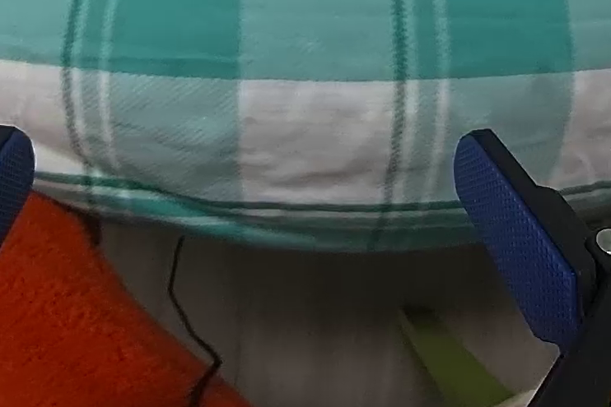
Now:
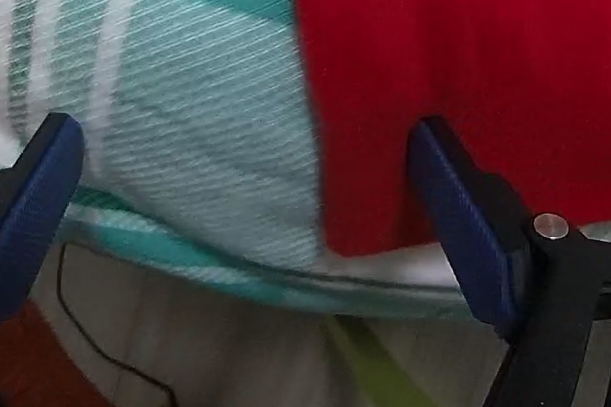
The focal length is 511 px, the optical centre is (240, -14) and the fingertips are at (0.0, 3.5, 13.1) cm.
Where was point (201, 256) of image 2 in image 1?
[185, 209]
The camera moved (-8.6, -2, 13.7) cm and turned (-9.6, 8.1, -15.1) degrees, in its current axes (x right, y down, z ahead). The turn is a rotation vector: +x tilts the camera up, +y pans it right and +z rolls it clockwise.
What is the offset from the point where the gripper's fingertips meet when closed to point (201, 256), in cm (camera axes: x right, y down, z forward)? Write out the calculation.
Same point in image 1: (185, 209)
Lens distortion: large, but it mostly cancels out here
With the camera's turn undone = (185, 209) rotated by (9.6, -8.1, 15.1) degrees = (71, 89)
Parallax in y = 89 - 256 = -167 px
Pixels from centre = 89 - (-14) = 103 px
Depth = (focal length * move down - pixels from centre * move ahead) / parallax = (511 * (-2) - 103 * 13.7) / (-167) = (-1022 - 1411.1) / (-167) = -2433.1 / (-167) = 14.6 cm
Right of the camera ≈ -1.2 cm
Down from the camera ≈ 8.6 cm
From the fingertips = (right, down, depth) - fingertips = (-1.2, 8.6, 14.6) - (0.0, 3.5, 13.1) = (-1.2, 5.1, 1.5) cm
Between the fingers? no
